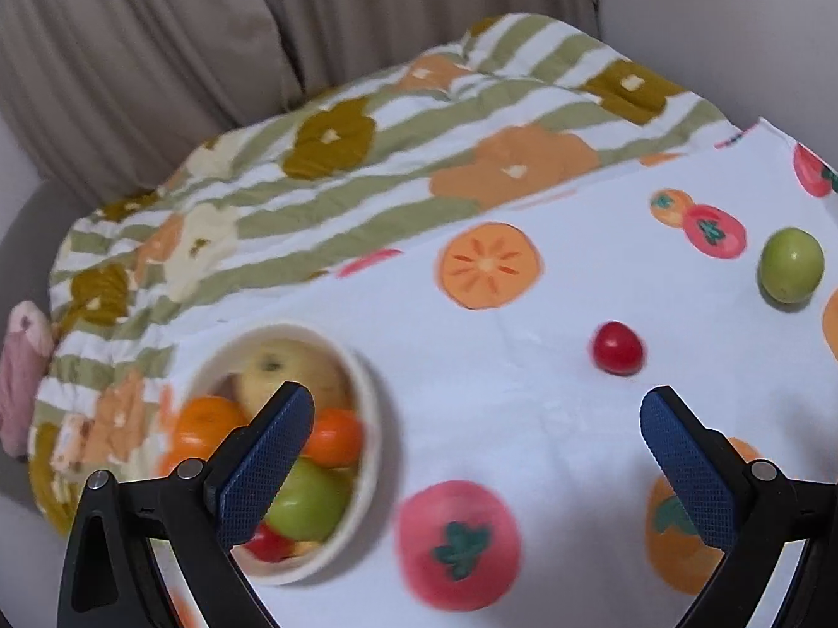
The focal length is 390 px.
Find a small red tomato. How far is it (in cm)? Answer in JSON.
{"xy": [616, 348], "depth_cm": 22.1}
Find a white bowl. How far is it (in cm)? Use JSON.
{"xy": [224, 363], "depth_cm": 26.5}
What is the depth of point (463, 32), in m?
1.117
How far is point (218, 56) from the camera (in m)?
0.785
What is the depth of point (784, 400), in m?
0.188
